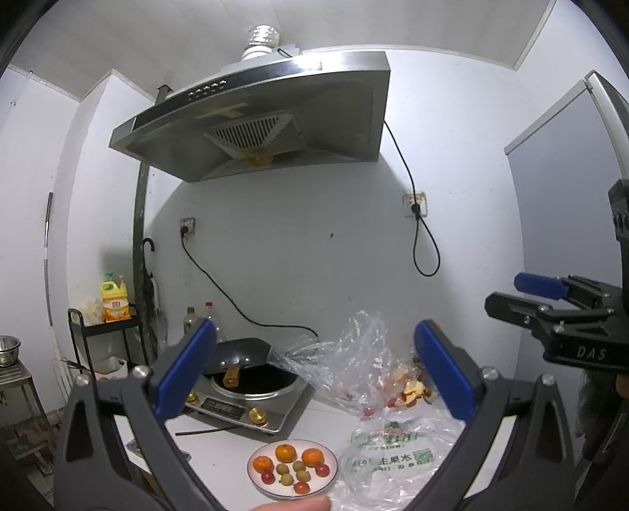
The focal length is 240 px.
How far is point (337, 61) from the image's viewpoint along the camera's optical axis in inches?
15.77

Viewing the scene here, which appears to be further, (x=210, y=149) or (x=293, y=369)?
(x=210, y=149)

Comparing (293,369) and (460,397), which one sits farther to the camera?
(293,369)

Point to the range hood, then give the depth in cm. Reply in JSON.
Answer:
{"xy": [256, 117], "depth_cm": 65.8}

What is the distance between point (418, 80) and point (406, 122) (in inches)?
11.90

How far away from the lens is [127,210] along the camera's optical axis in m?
1.017

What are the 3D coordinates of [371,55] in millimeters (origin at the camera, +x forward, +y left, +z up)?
(387, -131, 440)

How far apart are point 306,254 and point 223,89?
649 millimetres

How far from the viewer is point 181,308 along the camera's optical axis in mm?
1021

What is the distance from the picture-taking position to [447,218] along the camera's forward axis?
0.836 m

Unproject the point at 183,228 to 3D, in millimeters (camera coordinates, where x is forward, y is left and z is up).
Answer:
(1021, 613, 122)

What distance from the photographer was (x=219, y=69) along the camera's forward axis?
101.2cm

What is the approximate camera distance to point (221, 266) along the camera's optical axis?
0.991 m

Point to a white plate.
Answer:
(256, 481)

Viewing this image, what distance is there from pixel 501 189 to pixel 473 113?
1.315ft

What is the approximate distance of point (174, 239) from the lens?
1.050 metres

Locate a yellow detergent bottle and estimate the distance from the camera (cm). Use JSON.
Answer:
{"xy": [115, 300], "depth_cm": 83.0}

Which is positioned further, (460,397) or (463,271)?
(463,271)

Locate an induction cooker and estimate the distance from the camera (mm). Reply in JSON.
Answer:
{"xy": [251, 405], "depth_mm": 502}

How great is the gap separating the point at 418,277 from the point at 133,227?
141.7cm

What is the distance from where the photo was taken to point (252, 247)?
0.971 m
